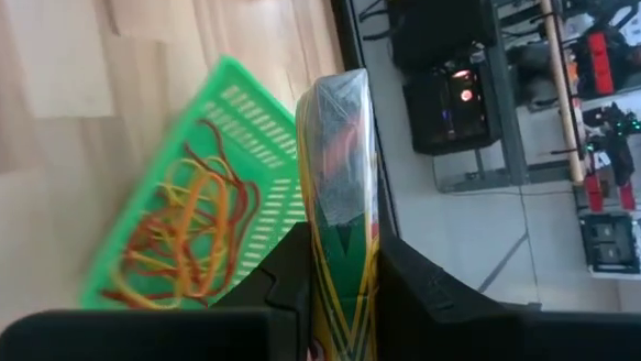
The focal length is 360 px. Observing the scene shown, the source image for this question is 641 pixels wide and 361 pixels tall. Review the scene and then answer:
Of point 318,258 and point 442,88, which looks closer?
point 318,258

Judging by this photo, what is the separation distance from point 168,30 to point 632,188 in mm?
4427

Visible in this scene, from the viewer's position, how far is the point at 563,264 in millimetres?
4313

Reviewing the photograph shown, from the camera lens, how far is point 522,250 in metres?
3.858

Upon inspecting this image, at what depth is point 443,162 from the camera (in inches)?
103.44

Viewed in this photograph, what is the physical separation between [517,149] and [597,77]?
3.667 ft

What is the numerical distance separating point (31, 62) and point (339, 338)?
0.686 feet

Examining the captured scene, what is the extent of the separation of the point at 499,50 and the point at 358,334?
2.482 meters

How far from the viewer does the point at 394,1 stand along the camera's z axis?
2223 mm

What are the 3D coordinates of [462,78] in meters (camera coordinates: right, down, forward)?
(0.869, -0.624, 2.199)

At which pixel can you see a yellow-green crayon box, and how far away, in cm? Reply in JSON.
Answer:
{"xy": [338, 142], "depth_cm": 8.3}

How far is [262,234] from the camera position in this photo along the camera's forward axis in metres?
0.261

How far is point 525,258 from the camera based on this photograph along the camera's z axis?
389.4 cm

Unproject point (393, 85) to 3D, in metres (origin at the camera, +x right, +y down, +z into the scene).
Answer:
(0.457, -0.602, 2.263)

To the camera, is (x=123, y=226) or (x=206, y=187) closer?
(x=123, y=226)

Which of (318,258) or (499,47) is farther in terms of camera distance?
(499,47)

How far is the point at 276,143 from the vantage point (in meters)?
0.262

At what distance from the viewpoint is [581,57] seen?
269.9 centimetres
